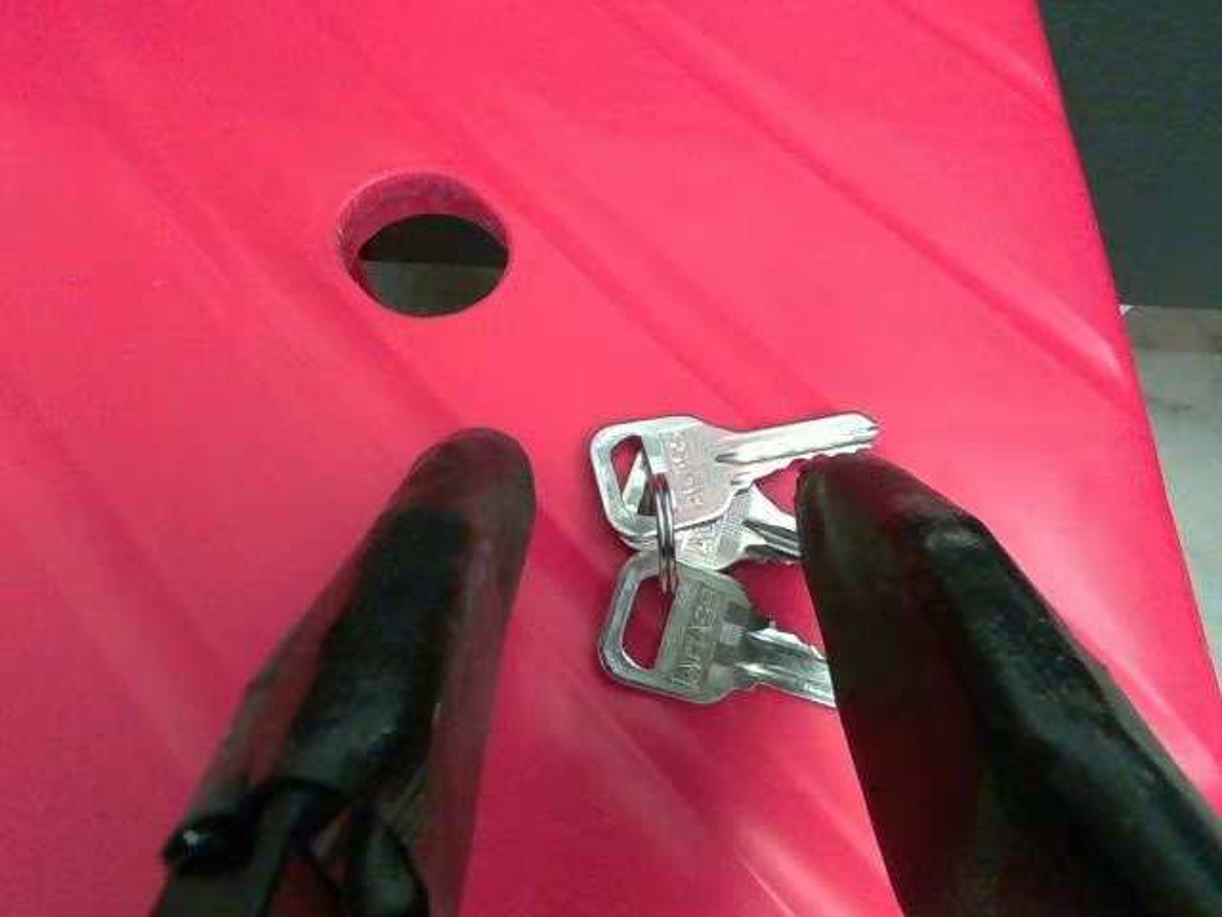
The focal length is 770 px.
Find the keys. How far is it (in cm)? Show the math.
Location: (713, 556)
Edge pixels: (733, 430), (733, 692)
Size in the image = 692 − 430 = 262 px
Actual size ≈ 3.9 cm
Distance = focal length × actual size ÷ size in the image = 770 × 3.9 ÷ 262 = 11.5 cm
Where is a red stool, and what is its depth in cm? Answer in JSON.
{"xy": [802, 213], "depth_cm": 13.9}
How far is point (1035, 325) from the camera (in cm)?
13.0
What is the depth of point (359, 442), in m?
0.118
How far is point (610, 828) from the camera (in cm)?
9.9
